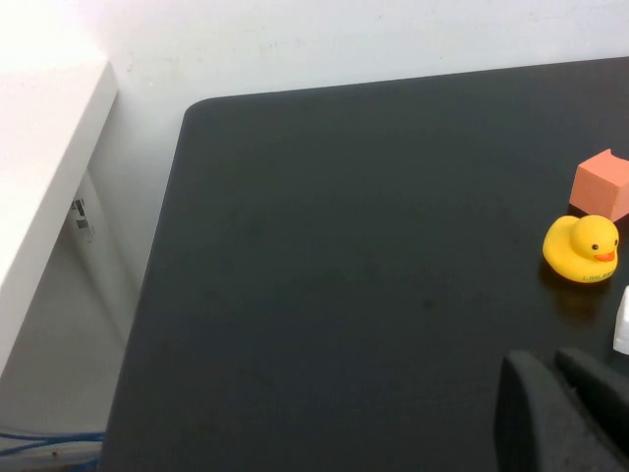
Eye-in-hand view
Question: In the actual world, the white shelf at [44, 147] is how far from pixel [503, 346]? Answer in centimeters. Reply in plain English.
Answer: The distance of the white shelf at [44, 147] from pixel [503, 346] is about 42.0 cm.

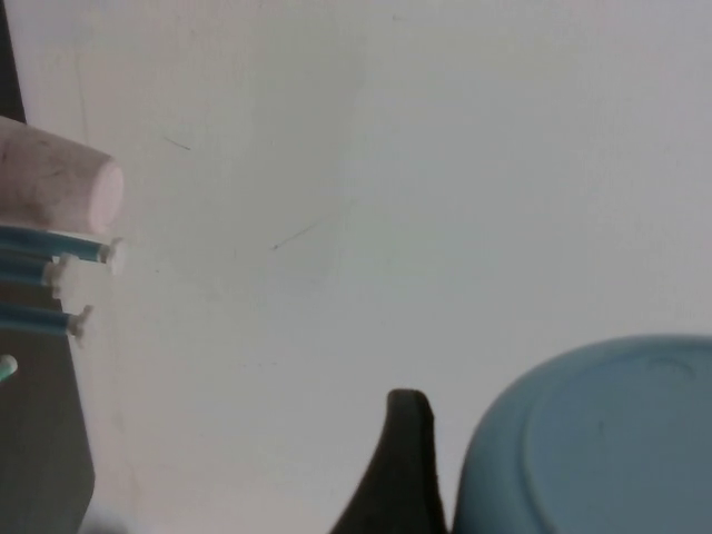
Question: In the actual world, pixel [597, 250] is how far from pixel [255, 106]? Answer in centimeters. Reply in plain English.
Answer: The distance of pixel [597, 250] from pixel [255, 106] is about 30.8 cm.

